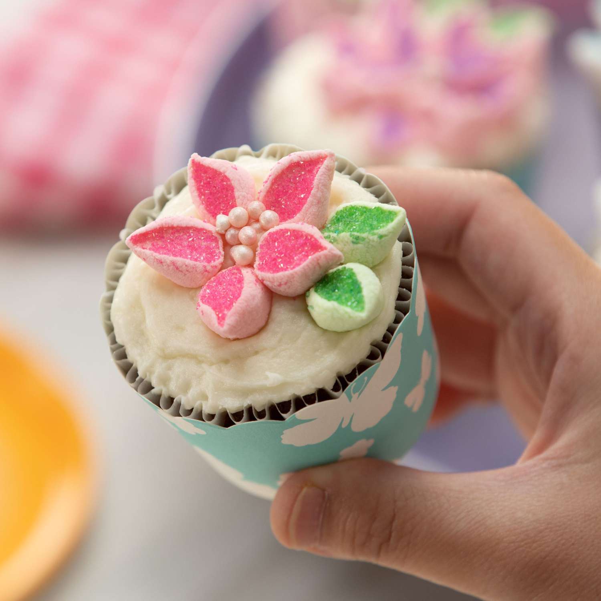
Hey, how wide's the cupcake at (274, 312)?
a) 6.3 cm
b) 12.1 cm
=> a)
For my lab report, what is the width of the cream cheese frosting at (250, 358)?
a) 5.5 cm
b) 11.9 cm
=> a)
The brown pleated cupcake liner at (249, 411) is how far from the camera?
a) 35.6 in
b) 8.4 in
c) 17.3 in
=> b)
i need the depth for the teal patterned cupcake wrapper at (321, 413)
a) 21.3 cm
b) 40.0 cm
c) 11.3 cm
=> a)
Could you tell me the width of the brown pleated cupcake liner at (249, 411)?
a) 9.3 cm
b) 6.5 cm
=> b)
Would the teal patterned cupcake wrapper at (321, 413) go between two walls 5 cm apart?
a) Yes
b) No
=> b)
